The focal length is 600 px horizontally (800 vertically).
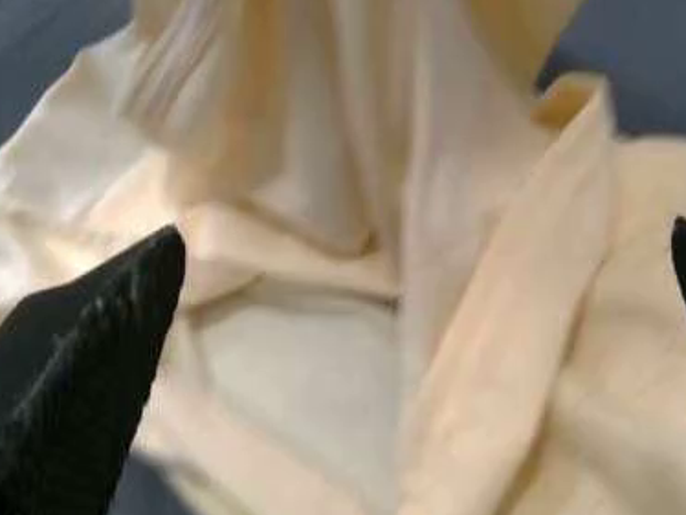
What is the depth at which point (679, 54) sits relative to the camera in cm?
40.5

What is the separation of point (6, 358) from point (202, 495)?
220 mm

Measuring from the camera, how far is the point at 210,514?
0.938 ft

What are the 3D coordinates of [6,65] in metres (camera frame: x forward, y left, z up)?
(0.488, 0.266, 0.115)

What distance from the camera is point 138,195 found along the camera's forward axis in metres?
0.354

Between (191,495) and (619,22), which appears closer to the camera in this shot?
(191,495)

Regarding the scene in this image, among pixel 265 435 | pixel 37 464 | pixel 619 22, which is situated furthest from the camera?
pixel 619 22

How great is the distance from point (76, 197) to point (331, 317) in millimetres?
169

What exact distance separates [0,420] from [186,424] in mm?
226

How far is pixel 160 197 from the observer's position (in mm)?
346

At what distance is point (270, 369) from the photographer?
31.2 centimetres

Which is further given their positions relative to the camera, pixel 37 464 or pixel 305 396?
pixel 305 396

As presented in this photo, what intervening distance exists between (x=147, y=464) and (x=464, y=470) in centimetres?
16.4

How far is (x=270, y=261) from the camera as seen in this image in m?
0.311

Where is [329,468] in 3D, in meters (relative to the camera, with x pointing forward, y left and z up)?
(0.278, 0.006, -0.072)

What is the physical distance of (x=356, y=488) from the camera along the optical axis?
0.884ft

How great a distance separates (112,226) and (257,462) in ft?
0.451

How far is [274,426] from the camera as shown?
29.6 cm

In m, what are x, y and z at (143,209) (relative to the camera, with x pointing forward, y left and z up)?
(0.346, 0.112, 0.021)

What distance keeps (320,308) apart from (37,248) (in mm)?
167

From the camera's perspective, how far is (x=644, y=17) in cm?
42.9

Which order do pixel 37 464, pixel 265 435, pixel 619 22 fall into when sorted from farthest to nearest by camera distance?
pixel 619 22 → pixel 265 435 → pixel 37 464
